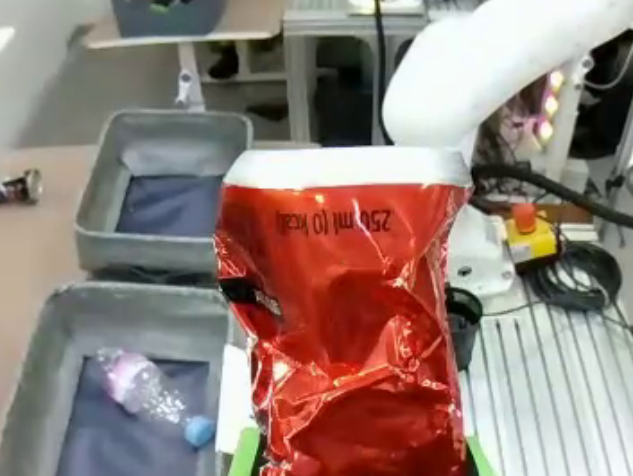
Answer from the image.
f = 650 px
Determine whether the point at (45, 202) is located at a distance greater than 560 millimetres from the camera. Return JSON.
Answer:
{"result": true}
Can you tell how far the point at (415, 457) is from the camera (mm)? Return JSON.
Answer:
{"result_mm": 116}
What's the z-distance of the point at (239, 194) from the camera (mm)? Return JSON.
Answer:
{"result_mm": 124}
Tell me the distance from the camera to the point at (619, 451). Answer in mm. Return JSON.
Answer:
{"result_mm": 620}
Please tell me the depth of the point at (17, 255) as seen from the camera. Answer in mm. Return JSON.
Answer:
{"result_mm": 794}
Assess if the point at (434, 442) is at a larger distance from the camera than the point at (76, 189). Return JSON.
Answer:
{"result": false}
